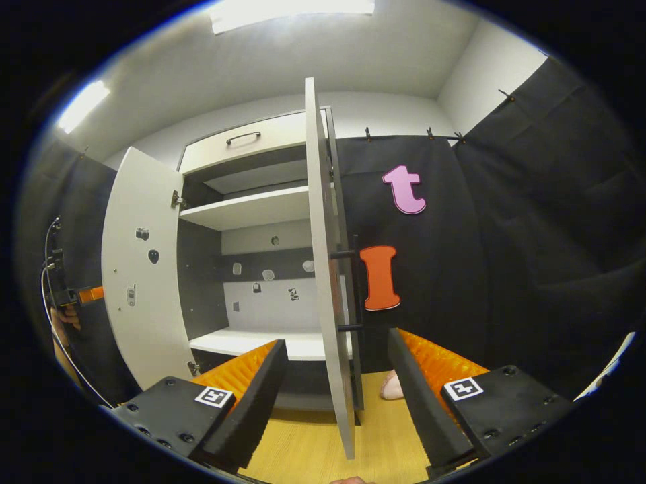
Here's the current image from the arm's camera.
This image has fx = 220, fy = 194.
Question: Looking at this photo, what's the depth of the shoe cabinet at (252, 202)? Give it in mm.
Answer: 556

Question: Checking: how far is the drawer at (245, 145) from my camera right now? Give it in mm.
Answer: 580

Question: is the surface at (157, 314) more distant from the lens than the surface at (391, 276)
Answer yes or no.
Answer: No.

